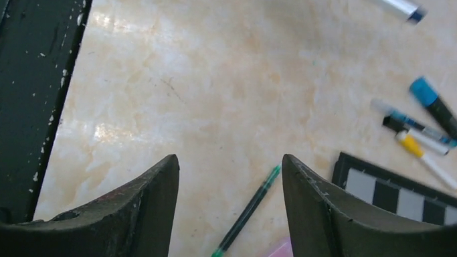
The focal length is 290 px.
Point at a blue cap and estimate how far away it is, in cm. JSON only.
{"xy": [421, 90], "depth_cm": 38.8}
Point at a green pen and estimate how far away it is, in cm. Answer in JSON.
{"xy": [230, 236], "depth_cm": 28.4}
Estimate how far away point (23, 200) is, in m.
0.245
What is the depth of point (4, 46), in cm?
26.3
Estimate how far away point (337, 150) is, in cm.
34.5
